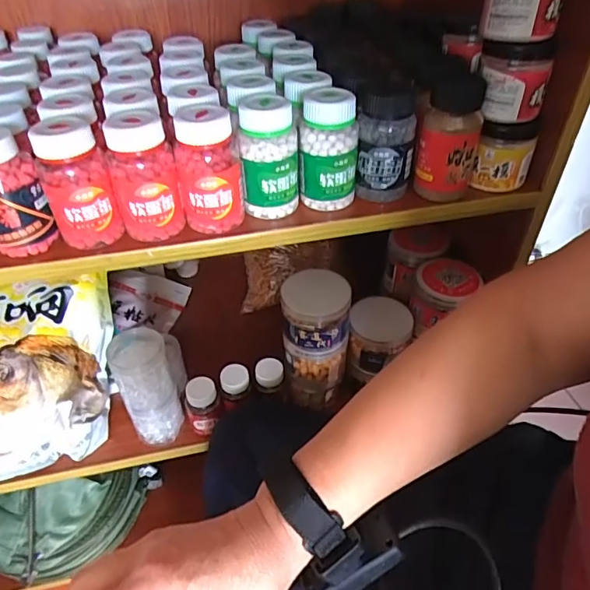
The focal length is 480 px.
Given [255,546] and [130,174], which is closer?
[255,546]

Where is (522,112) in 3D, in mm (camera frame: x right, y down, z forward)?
(206, -165, 433)

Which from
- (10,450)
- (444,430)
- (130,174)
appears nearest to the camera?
(444,430)

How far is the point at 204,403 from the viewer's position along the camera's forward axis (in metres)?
0.59

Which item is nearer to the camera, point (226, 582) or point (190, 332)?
point (226, 582)

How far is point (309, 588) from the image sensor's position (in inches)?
12.08

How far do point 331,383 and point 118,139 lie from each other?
0.39 meters

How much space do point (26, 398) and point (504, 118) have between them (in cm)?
57.9

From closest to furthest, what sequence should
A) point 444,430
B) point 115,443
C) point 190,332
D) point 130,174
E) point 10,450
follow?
point 444,430, point 130,174, point 10,450, point 115,443, point 190,332

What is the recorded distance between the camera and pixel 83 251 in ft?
1.38

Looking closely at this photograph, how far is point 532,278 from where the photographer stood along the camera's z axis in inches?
11.57

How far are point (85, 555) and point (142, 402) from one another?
0.36m

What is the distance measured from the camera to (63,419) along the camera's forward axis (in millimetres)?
568

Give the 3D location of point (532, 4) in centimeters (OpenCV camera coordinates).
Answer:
(19.2, -23.5, 38.7)

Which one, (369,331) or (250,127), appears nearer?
(250,127)

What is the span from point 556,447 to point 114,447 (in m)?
0.51

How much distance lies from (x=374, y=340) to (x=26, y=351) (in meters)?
0.41

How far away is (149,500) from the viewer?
2.901ft

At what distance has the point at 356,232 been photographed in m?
0.45

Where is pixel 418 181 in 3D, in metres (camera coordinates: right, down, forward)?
(0.119, -0.109, 0.462)

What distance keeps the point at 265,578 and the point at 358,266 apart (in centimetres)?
64.5

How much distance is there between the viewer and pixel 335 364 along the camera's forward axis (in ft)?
1.98

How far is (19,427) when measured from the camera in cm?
54.8
